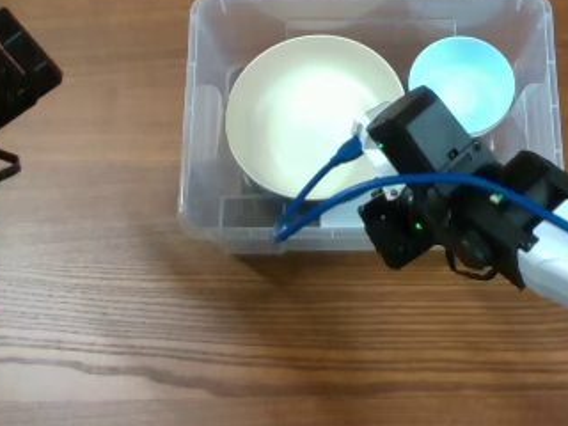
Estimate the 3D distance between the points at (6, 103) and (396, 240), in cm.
32.8
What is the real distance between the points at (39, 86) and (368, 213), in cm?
28.0
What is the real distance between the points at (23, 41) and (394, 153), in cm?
29.3
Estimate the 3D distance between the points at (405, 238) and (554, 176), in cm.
19.5
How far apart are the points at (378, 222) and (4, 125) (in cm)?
30.5
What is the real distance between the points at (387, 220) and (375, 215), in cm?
1.2
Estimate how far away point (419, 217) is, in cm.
66.0
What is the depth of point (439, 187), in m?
0.58
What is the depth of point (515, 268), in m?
0.54
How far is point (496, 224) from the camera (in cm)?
53.0
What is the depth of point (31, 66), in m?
0.62
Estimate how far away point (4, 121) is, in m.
0.61
